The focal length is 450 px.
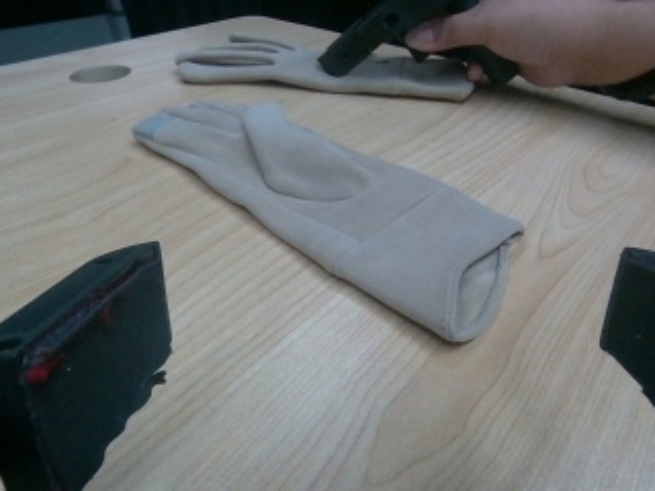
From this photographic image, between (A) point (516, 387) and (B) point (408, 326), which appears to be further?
(B) point (408, 326)

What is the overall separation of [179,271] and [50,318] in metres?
0.132

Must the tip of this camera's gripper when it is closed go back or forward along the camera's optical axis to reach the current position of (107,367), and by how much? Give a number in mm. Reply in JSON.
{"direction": "back", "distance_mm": 42}

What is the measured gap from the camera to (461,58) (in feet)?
1.160

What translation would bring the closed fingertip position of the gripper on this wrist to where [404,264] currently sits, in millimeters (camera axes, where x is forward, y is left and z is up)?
(81, -20, -1)

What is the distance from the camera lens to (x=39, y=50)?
138.8cm

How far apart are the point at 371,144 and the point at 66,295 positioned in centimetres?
24.0

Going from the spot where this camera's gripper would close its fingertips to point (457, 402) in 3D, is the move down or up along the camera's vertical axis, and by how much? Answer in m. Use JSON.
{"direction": "down", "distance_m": 0.044}

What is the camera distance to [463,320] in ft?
0.554

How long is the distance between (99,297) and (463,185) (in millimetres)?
214

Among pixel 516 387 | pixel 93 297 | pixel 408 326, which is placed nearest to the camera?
pixel 93 297

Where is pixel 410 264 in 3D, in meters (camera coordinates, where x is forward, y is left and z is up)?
(0.194, -0.037, -0.009)

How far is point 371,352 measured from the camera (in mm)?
159

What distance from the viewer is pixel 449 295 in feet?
0.578

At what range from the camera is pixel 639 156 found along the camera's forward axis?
0.892 feet

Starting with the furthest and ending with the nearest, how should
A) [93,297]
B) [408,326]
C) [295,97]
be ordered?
[295,97] > [408,326] > [93,297]

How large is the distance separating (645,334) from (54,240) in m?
0.228

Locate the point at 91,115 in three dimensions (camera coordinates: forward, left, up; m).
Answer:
(0.325, 0.170, 0.094)

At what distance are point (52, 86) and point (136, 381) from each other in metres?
0.385

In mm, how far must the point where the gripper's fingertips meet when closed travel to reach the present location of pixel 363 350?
56

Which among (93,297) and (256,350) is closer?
(93,297)

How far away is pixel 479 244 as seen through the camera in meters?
0.201

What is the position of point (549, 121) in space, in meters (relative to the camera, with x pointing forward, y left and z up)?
(0.315, -0.161, 0.090)

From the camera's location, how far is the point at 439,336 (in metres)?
0.164

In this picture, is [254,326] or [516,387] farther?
[254,326]

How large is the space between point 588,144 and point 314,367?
0.246 meters

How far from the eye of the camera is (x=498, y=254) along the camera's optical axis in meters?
0.198
